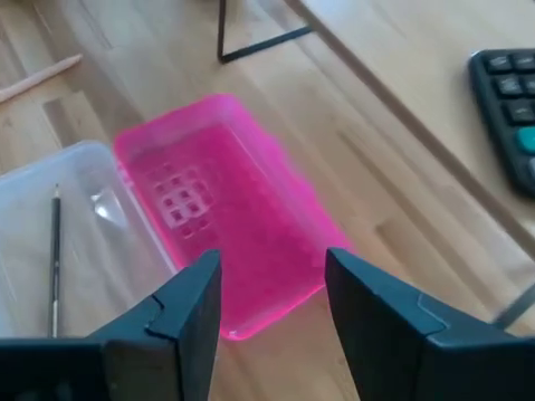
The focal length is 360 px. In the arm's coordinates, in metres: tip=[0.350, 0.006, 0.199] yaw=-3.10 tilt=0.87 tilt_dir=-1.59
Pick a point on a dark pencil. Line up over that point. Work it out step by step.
Dark pencil: pixel (55, 200)
Going straight down, the gripper lands at: (237, 349)
Gap right in the image ≈ -0.172 m
Gap up in the image ≈ 0.126 m
Image right, in the arm's axes = (cos(yaw), sin(yaw)) = (cos(-3.10), sin(-3.10)) = (-0.999, -0.042)
Image up, in the arm's axes = (-sin(yaw), cos(yaw)) = (0.042, -0.999)
Move = gap right × image right + gap up × image up = -0.172 × (-0.999, -0.042) + 0.126 × (0.042, -0.999) = (0.177, -0.119) m
Goal = tip + move = (0.350, 0.006) + (0.177, -0.119) = (0.527, -0.113) m
Length of the move = √(0.177² + (-0.119)²) = 0.213 m
Lined up already (within 0.02 m)? 0.213 ≥ 0.02, so no
